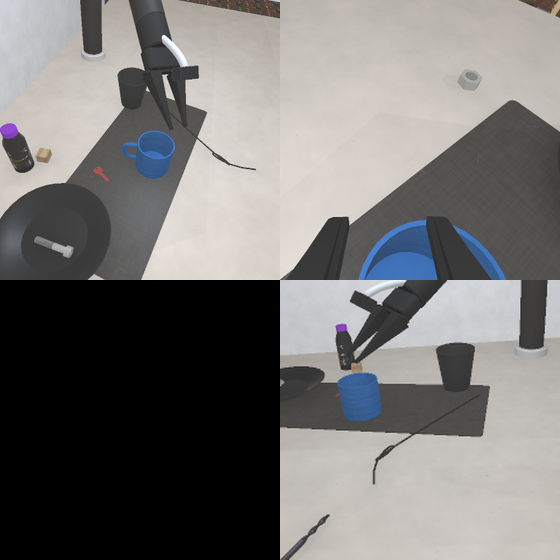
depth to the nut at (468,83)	34.6 centimeters.
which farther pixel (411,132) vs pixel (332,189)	Pixel (411,132).
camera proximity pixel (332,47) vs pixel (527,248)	Pixel (527,248).
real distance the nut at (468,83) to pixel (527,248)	20.1 centimeters.
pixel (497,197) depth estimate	26.6 centimeters.
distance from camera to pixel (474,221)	24.6 centimeters.
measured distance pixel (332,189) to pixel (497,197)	16.1 centimeters.
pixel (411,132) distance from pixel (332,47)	17.8 centimeters.
